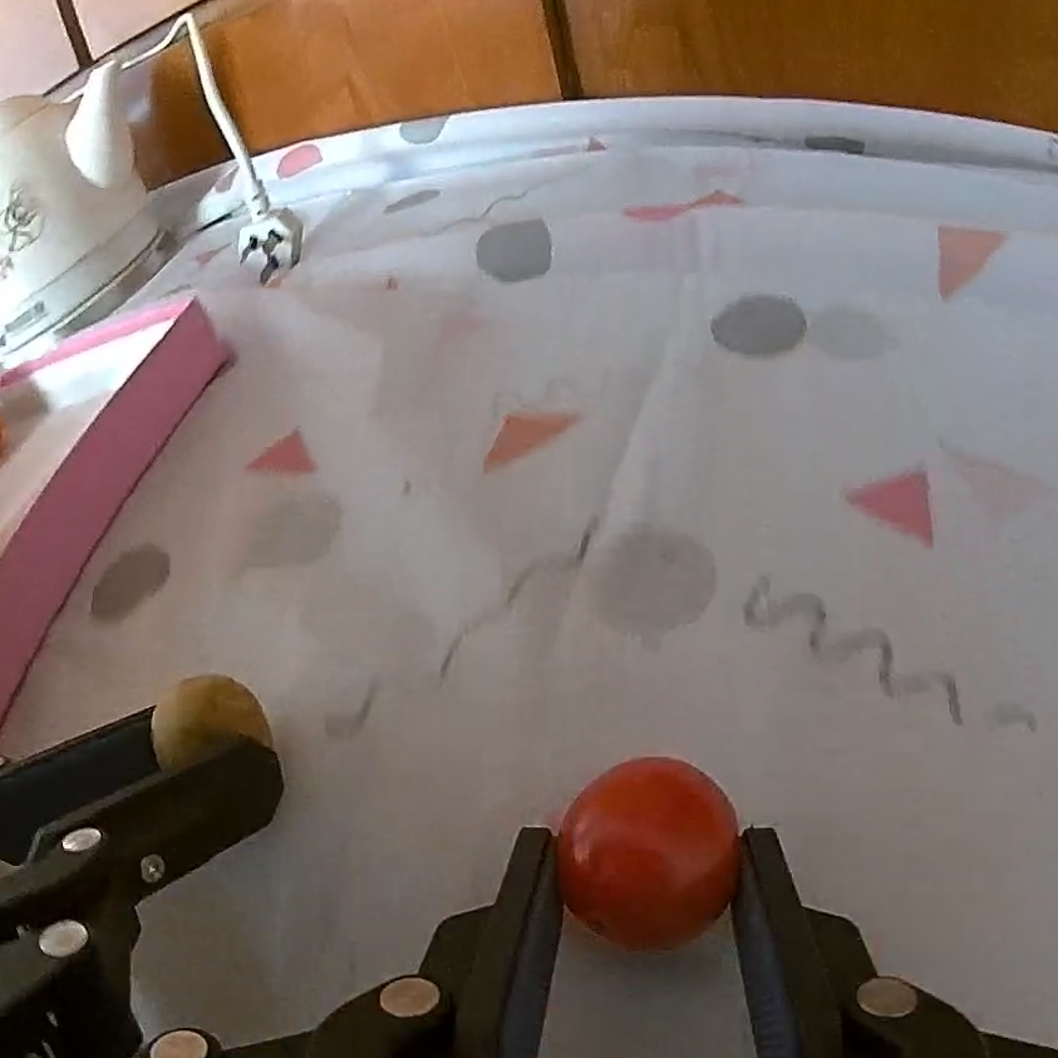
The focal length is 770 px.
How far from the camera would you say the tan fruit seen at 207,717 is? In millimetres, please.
approx. 134mm
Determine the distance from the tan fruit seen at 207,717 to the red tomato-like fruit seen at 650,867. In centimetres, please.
approx. 9.3cm
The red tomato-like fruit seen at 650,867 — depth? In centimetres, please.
approx. 10.5cm
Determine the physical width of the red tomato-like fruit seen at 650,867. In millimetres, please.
approx. 27mm
